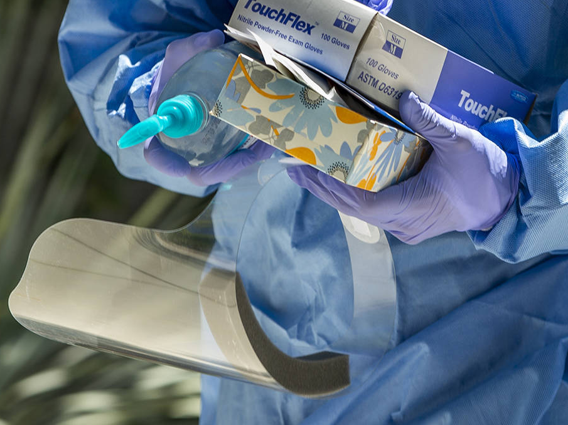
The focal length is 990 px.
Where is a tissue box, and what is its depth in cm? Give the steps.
Pixel: (318, 128)
Endpoints: (225, 88), (416, 172)
Size in pixels = sqrt((416 - 225)^2 + (172 - 88)^2) = 209 px
True size: about 17.7 cm
Depth = focal length * true size / size in pixels = 990 * 17.7 / 209 = 83.8 cm
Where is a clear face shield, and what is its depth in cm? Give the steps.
Pixel: (223, 288)
Endpoints: (17, 284), (394, 293)
Size in pixels = sqrt((394 - 17)^2 + (293 - 284)^2) = 377 px
True size: about 36.9 cm
Depth = focal length * true size / size in pixels = 990 * 36.9 / 377 = 96.9 cm
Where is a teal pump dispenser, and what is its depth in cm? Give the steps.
Pixel: (194, 111)
Endpoints: (171, 152), (233, 41)
Size in pixels = sqrt((233 - 171)^2 + (152 - 41)^2) = 127 px
True size: about 11.1 cm
Depth = focal length * true size / size in pixels = 990 * 11.1 / 127 = 86.5 cm
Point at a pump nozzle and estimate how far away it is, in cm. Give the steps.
Pixel: (167, 120)
Endpoints: (117, 142), (203, 106)
Size in pixels = sqrt((203 - 117)^2 + (142 - 106)^2) = 93 px
True size: about 7.7 cm
Depth = focal length * true size / size in pixels = 990 * 7.7 / 93 = 82.0 cm
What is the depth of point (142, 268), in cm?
90.4
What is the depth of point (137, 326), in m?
0.89
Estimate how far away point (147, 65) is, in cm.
114.3
